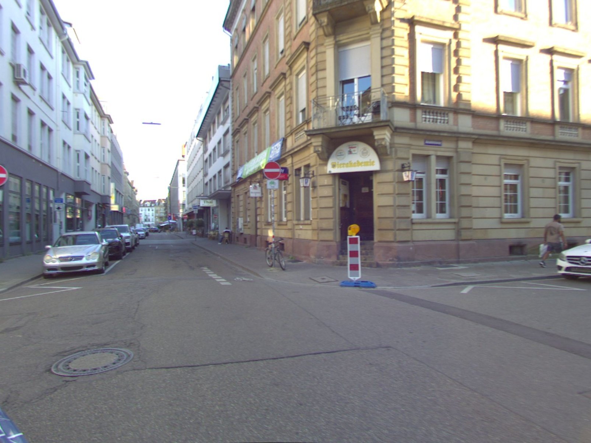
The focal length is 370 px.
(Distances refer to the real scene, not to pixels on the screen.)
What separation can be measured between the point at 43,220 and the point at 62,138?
7568 millimetres

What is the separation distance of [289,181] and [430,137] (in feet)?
19.1

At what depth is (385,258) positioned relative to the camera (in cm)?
1221

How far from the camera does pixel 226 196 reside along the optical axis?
99.2 ft

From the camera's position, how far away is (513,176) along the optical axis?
48.4ft

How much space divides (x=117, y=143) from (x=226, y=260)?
55.4m

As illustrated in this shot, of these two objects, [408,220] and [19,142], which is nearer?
[408,220]

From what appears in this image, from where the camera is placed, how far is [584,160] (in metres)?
15.6

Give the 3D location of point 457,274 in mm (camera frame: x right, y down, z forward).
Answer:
(4769, 1509, 11111)

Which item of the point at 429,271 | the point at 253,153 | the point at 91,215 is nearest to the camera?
the point at 429,271

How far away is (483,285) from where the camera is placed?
32.2ft

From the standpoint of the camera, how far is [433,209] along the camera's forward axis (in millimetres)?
12816

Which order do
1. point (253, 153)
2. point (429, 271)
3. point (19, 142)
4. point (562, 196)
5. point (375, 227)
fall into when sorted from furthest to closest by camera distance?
point (253, 153) > point (19, 142) > point (562, 196) > point (375, 227) > point (429, 271)

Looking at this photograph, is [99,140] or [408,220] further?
[99,140]

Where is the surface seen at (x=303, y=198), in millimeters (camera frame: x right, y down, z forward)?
(320, -896, 14689)

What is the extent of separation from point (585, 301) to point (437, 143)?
6836 mm

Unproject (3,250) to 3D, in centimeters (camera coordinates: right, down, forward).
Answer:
(-1278, 122, 1552)

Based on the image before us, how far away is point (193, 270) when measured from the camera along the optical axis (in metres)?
13.4

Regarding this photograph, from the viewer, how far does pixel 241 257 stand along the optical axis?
715 inches

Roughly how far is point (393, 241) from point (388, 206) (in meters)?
1.14

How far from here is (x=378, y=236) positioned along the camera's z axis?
12331 millimetres

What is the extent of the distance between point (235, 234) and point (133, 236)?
23.5 feet
